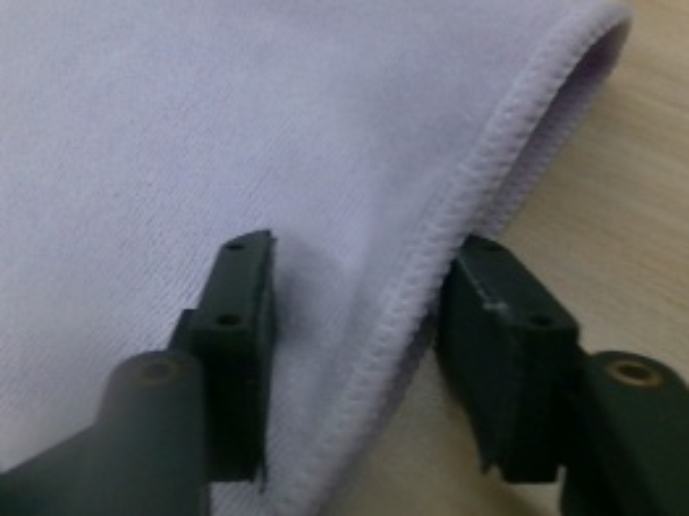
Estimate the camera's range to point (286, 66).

Point (286, 66) sits about 0.124 metres away.

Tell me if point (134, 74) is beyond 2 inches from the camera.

yes

